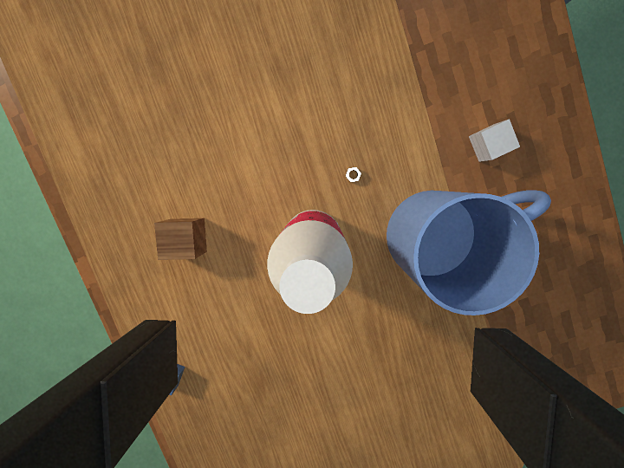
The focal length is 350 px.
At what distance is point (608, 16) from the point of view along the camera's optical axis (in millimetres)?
886

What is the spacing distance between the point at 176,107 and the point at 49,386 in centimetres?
115.0

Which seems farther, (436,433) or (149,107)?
(436,433)

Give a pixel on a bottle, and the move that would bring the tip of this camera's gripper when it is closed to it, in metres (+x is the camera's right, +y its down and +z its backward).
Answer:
(309, 271), offset (-0.005, -0.018, -0.076)

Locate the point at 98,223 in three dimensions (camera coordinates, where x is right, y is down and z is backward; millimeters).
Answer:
(-214, -11, -352)

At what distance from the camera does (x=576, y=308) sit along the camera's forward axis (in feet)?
1.164

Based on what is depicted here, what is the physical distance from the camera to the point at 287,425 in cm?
38.0

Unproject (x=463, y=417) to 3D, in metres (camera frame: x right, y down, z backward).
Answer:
(0.161, 0.195, -0.374)

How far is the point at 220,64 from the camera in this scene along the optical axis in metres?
0.328

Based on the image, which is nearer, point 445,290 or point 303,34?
point 445,290

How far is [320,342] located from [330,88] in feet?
0.827

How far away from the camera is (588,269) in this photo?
13.74 inches

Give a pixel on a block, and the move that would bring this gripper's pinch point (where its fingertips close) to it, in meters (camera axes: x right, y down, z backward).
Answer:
[180, 238], offset (-0.122, -0.034, -0.207)

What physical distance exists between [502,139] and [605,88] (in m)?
0.897

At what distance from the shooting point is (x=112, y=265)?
358 mm

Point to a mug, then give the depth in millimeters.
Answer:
(468, 246), 344 millimeters

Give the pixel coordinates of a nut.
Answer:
(358, 174)

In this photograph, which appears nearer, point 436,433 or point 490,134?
point 490,134

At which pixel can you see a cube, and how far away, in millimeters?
(494, 140), 308 millimeters

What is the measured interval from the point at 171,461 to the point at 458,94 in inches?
19.12

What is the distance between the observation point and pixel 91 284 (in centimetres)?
36.2

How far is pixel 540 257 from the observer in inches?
13.71
